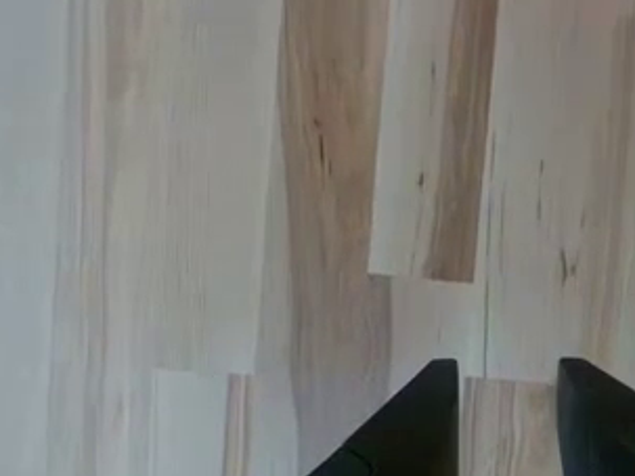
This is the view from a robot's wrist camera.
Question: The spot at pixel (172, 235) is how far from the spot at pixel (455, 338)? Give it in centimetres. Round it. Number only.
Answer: 13

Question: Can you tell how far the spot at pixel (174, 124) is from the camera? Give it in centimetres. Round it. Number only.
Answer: 30

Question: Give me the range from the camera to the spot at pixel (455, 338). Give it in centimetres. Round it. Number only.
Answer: 28

